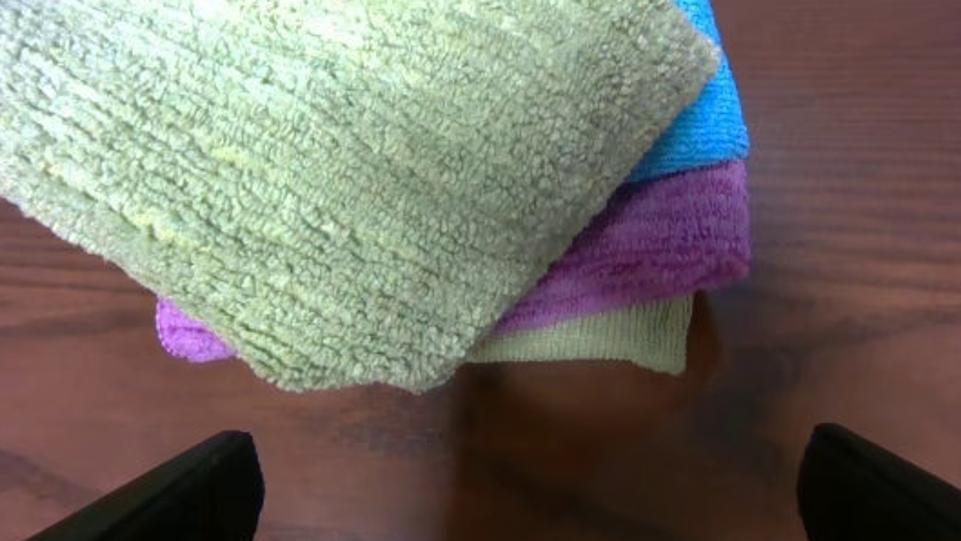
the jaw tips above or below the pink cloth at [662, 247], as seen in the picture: Below.
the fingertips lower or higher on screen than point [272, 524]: Higher.
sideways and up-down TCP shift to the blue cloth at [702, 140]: 4.5 centimeters right, then 3.2 centimeters up.
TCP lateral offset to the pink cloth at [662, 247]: 3.7 centimeters right.
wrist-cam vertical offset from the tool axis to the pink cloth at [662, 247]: 0.6 centimeters up.
